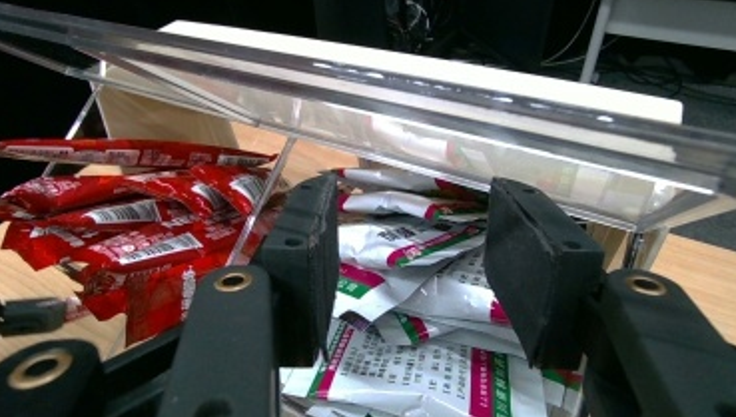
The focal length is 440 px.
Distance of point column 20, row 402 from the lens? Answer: 5.3 centimeters
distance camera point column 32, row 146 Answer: 19.9 centimeters
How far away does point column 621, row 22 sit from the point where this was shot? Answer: 150.2 centimeters
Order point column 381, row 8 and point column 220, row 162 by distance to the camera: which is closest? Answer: Point column 220, row 162
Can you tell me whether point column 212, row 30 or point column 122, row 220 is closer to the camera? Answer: Point column 122, row 220
